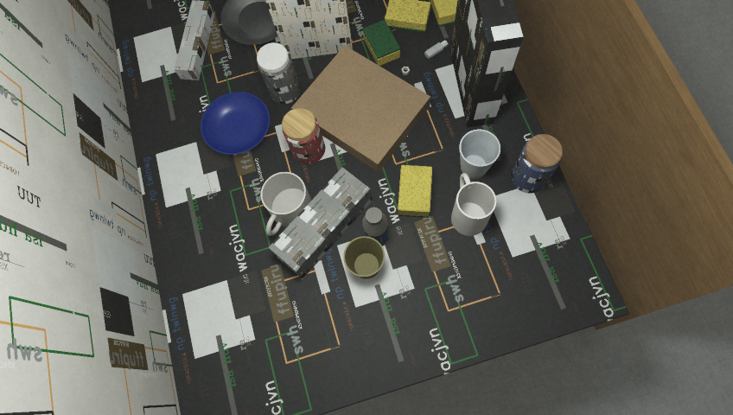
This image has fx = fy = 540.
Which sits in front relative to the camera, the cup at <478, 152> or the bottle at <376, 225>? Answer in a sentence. In the depth comparison of the cup at <478, 152> and the bottle at <376, 225>, the closer one is the bottle.
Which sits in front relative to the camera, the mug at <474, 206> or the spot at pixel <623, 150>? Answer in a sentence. In the depth comparison of the mug at <474, 206> and the spot at pixel <623, 150>, the closer one is the mug at <474, 206>.
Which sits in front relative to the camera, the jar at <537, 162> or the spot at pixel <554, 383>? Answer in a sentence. In the depth comparison of the jar at <537, 162> and the spot at pixel <554, 383>, the closer one is the jar at <537, 162>.
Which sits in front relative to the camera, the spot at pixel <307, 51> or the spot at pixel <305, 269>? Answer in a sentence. In the depth comparison of the spot at pixel <307, 51> and the spot at pixel <305, 269>, the closer one is the spot at pixel <305, 269>.
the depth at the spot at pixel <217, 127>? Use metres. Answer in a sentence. Along the camera's viewing axis, the spot at pixel <217, 127> is 1.182 m out.
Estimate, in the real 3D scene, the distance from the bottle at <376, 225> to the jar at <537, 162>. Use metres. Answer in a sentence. In the real scene, the bottle at <376, 225> and the jar at <537, 162> are separated by 0.311 m, point to point.
